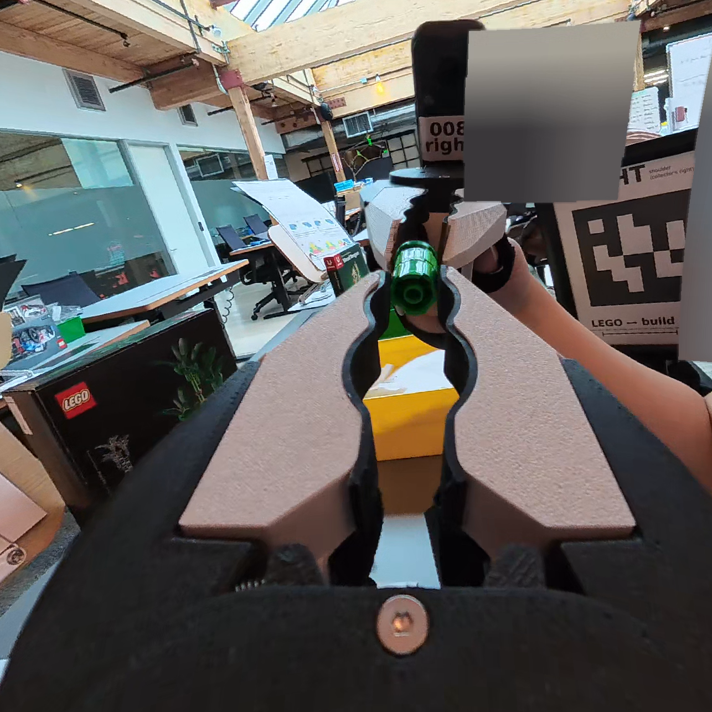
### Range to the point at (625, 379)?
0.33m

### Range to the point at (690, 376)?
0.62m

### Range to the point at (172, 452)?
0.08m

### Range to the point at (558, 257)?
0.62m

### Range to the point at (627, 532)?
0.06m

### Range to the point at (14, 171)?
4.73m

